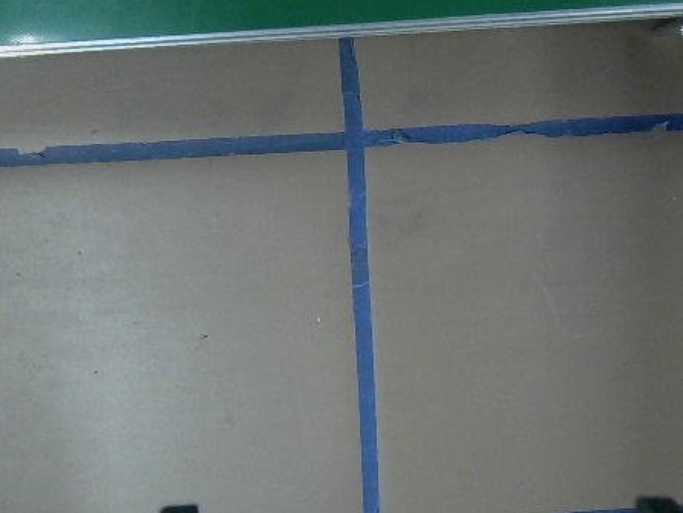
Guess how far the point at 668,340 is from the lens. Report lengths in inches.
~17 in

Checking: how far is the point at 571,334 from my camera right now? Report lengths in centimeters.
~43 cm

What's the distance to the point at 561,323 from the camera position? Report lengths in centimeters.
~43 cm

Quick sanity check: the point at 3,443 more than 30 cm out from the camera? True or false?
True

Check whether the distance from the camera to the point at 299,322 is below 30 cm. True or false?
False

